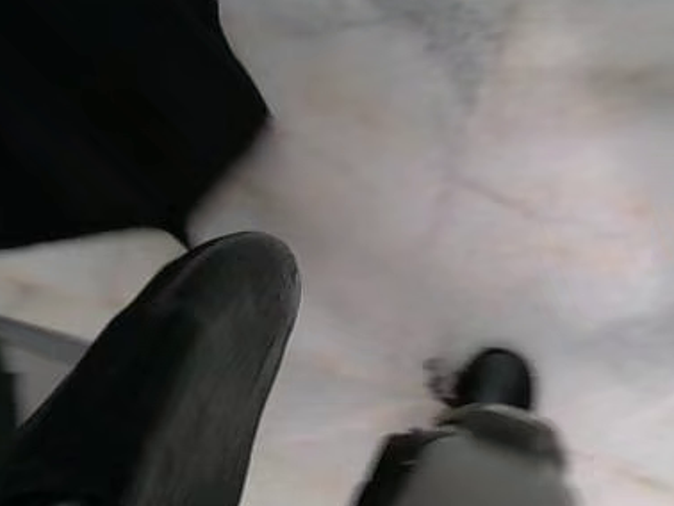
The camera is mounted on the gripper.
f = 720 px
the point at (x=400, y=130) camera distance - 62 cm
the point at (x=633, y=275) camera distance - 57 cm
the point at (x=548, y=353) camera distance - 59 cm
